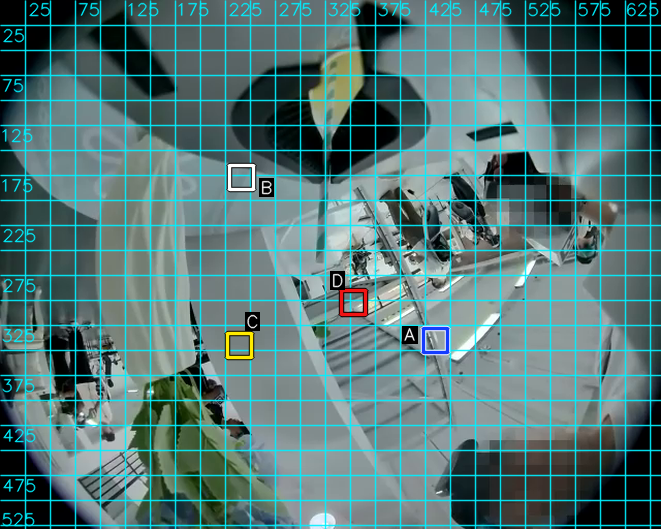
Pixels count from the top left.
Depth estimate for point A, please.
Point A sits 53.7 centimeters from the camera.
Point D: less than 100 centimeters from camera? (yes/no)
Yes.
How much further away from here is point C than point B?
Taking point B as the reference, point C is farther away by 10.4 centimeters.
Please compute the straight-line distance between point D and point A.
The straight-line distance between point D and point A is 38.9 centimeters.
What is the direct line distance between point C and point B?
The 3D distance between point C and point B comes to 34.6 centimeters.
